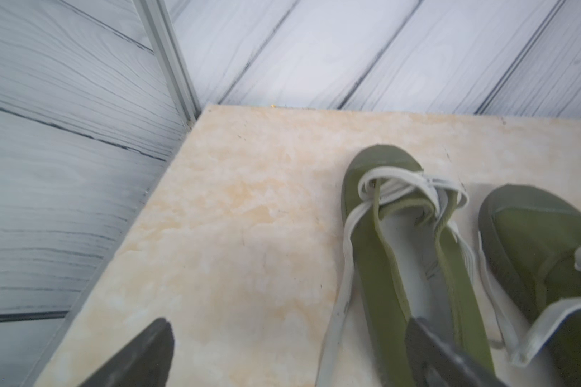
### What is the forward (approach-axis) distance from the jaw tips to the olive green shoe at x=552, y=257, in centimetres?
Approx. 8 cm.

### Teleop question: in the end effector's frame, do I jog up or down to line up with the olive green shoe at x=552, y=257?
Down.

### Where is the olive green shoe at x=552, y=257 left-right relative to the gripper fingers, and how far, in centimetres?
Right: 22 cm.

